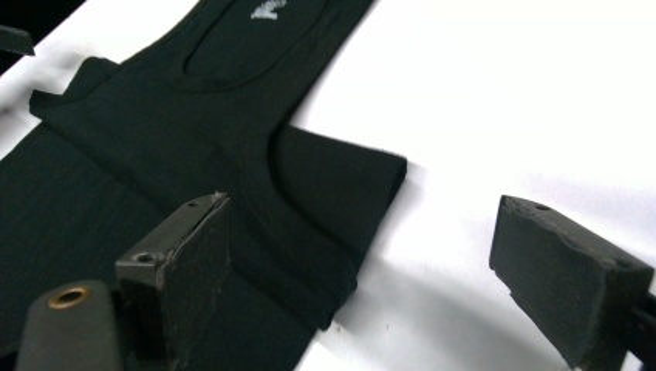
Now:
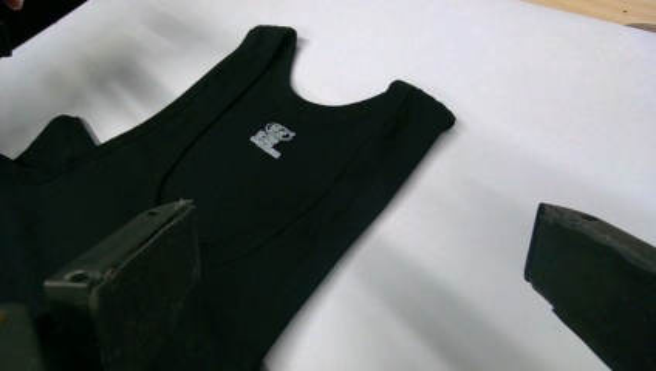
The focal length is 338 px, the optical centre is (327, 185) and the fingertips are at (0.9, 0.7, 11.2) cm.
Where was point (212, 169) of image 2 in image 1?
[224, 42]
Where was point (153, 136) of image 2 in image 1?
[171, 42]
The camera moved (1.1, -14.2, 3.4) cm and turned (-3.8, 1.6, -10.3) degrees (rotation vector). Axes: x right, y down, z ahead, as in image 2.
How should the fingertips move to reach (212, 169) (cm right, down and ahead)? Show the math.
Match in image 1: (224, 42)
Lens distortion: small
Corrected for the turn = (224, 42) rotated by (3.8, -1.6, 10.3) degrees = (241, -4)
Disparity in y = -4 - 169 = -173 px
Pixels from centre = -4 - 185 = -189 px
Depth = (focal length * move down - pixels from centre * move ahead) / disparity = (338 * (-14.2) - (-189) * 3.4) / (-173) = (-4799.6 - (-642.6)) / (-173) = -4157 / (-173) = 24.0 cm
Right of the camera = (x - centre x) * depth / focal length = (212 - 327) * 24.0 / 338 = -8.2 cm
Down from the camera = (y - centre y) * depth / focal length = (169 - 185) * 24.0 / 338 = -1.1 cm
Offset = (right, down, depth) - fingertips = (-8.2, -1.1, 24.0) - (0.9, 0.7, 11.2) = (-9.1, -1.8, 12.8) cm
Between the fingers? no
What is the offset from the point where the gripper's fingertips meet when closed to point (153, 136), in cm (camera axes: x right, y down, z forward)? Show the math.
Match in image 1: (171, 42)
Lens distortion: small
Corrected for the turn = (171, 42) rotated by (3.8, -1.6, 10.3) degrees = (186, -15)
Disparity in y = -15 - 136 = -151 px
Pixels from centre = -15 - 185 = -200 px
Depth = (focal length * move down - pixels from centre * move ahead) / disparity = (338 * (-14.2) - (-200) * 3.4) / (-151) = (-4799.6 - (-680)) / (-151) = -4119.6 / (-151) = 27.3 cm
Right of the camera = (x - centre x) * depth / focal length = (153 - 327) * 27.3 / 338 = -14.1 cm
Down from the camera = (y - centre y) * depth / focal length = (136 - 185) * 27.3 / 338 = -4.0 cm
Offset = (right, down, depth) - fingertips = (-14.1, -4.0, 27.3) - (0.9, 0.7, 11.2) = (-15.0, -4.7, 16.1) cm
Between the fingers? no
